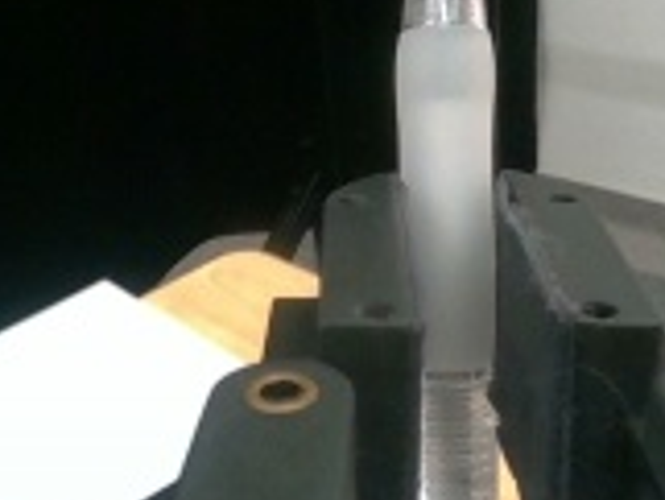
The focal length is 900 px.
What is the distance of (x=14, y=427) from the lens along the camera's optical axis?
1.340ft

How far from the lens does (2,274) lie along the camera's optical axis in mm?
1110

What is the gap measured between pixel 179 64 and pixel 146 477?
93.1cm

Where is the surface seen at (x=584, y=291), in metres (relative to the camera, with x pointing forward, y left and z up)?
(0.079, -0.022, -0.004)

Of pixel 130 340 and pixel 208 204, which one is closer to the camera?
pixel 130 340

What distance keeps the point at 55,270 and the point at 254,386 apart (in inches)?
45.48

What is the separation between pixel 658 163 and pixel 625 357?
1681 millimetres

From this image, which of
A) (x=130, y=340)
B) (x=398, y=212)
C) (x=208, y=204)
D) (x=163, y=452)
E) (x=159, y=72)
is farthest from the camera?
(x=208, y=204)

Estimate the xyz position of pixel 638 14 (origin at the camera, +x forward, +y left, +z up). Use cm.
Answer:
(153.2, -53.6, 41.3)

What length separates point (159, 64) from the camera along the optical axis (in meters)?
1.20

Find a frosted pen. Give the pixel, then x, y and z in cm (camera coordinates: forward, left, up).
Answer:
[448,97], at (9.3, -1.2, 1.6)

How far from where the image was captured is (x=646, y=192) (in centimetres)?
168.2

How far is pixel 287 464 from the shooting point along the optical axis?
62 mm

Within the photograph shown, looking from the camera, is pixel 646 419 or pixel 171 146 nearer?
pixel 646 419

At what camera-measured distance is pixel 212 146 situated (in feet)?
4.31

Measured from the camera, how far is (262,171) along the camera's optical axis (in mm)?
1401

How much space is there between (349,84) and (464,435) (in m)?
1.30

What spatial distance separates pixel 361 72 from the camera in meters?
1.37
